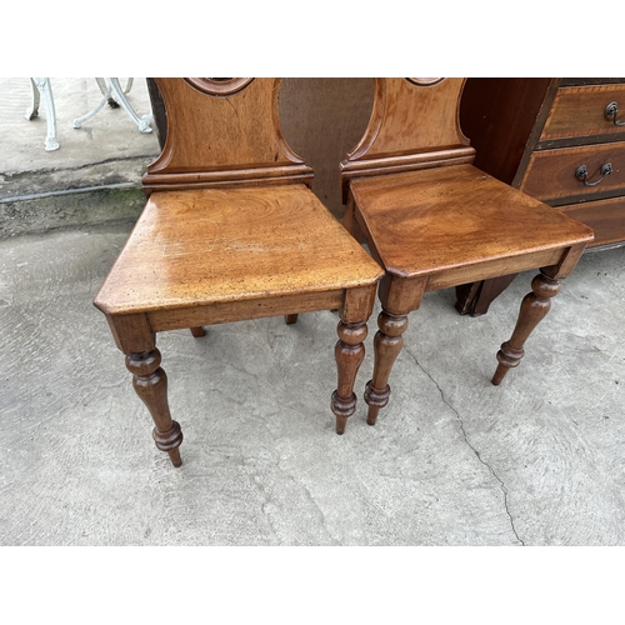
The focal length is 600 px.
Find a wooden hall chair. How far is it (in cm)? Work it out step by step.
Position in the image: (233, 240)
Endpoints: (176, 465), (233, 79)
Span in the image = √((233 − 176)² + (465 − 79)²) = 390 px
Physical span ≈ 69.5 cm
Distance = focal length × physical span ÷ span in the image = 600 × 69.5 ÷ 390 = 106.9 cm
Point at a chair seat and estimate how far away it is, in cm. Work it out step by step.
Position in the image: (233, 250)
Endpoints: (115, 263), (353, 240)
Span in the image = √((353 − 115)² + (263 − 240)²) = 239 px
Physical span ≈ 41.0 cm
Distance = focal length × physical span ÷ span in the image = 600 × 41.0 ÷ 239 = 102.9 cm
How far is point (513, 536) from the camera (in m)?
1.142
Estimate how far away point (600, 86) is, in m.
1.252
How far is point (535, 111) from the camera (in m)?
1.248
